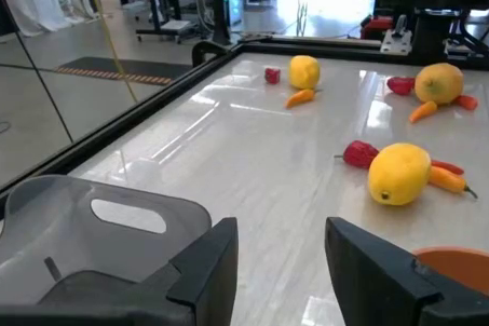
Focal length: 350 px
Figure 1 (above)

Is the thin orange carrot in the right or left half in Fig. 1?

Right

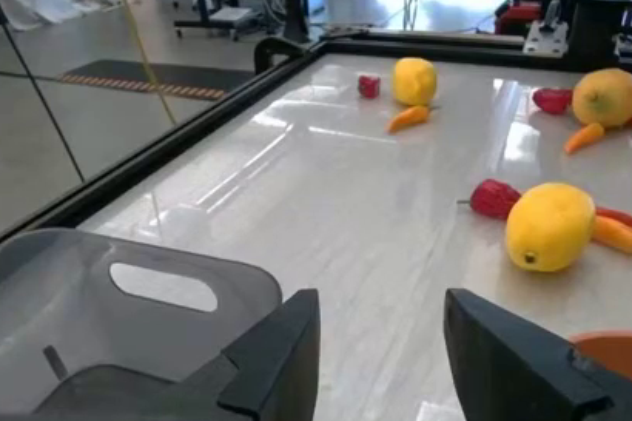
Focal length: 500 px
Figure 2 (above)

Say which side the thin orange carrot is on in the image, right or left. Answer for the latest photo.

Right

